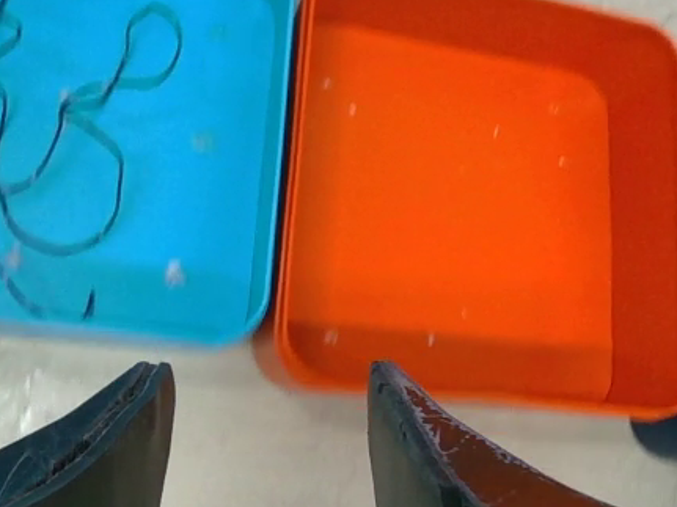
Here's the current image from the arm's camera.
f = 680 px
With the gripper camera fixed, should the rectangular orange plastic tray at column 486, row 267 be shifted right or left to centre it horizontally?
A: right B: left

B

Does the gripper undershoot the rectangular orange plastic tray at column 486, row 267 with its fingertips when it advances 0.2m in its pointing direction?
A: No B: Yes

A

